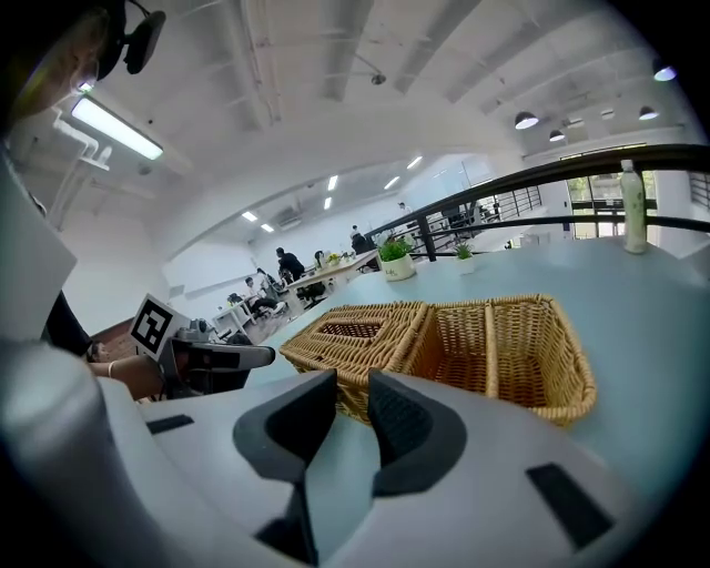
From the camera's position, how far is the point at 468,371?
167 mm

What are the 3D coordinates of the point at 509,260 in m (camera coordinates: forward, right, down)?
(0.372, 0.441, -0.080)

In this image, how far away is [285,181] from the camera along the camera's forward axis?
7.187ft

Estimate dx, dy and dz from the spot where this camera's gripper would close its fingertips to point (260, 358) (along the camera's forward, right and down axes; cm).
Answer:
(7.7, -11.1, 3.5)

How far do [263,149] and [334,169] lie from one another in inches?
47.05

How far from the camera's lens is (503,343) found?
148 mm

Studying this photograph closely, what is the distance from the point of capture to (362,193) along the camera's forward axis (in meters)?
5.149

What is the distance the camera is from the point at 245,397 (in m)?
0.060

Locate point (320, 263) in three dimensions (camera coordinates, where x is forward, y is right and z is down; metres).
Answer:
(2.542, -0.535, -0.383)

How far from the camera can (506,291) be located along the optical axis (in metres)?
0.269

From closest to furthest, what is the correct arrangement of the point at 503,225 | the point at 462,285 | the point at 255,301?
1. the point at 462,285
2. the point at 503,225
3. the point at 255,301

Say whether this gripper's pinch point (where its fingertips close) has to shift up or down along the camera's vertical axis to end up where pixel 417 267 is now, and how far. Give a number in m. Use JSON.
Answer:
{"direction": "up", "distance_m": 0.135}

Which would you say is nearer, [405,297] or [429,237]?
[405,297]

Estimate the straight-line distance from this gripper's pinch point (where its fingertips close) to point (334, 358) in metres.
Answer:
0.063

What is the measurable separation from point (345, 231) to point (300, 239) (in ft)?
4.895

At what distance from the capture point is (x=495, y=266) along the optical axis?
378mm

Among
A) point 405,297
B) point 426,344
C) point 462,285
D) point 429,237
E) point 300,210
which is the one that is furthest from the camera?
point 300,210

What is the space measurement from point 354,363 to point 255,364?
0.421ft

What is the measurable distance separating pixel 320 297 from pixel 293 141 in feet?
9.340

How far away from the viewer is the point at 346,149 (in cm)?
229.0

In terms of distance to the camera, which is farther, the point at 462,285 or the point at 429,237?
the point at 429,237

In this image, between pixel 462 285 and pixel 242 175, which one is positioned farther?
pixel 242 175

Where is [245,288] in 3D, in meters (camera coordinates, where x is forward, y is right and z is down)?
(4.702, -3.403, 0.024)

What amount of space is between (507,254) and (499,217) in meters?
5.060

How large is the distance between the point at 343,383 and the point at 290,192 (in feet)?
9.640

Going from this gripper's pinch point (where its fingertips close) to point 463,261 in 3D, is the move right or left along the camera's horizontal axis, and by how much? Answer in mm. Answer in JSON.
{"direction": "right", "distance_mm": 304}

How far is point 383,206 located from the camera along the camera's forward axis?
5.379m
